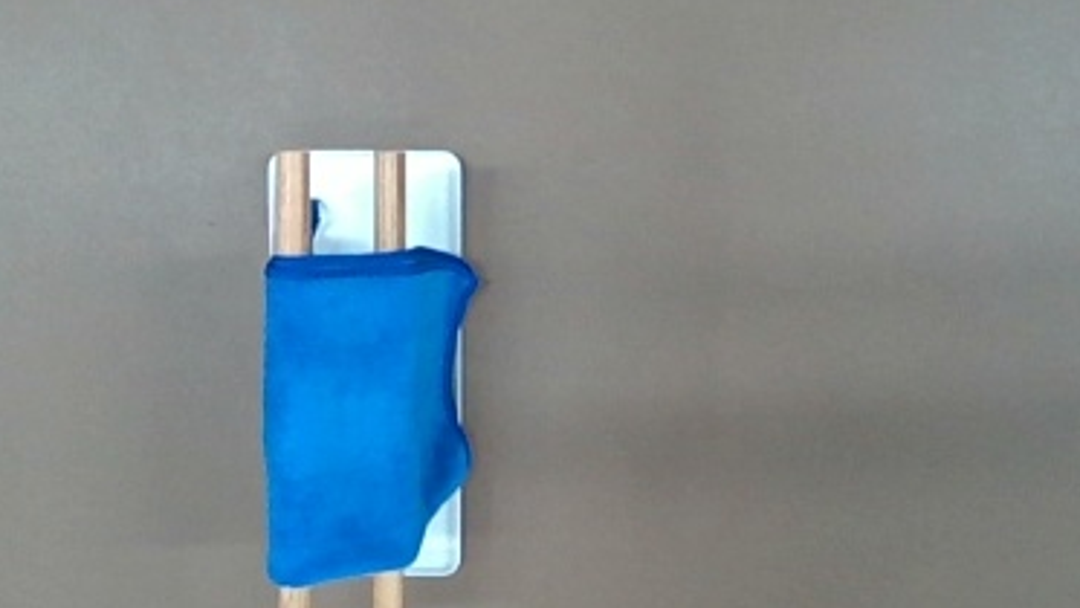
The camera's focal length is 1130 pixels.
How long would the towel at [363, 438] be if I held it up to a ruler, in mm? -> about 150 mm
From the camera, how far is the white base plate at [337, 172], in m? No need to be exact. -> about 0.58 m
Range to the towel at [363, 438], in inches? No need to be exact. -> about 20 in
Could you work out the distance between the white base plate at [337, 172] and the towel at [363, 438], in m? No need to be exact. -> about 0.15 m
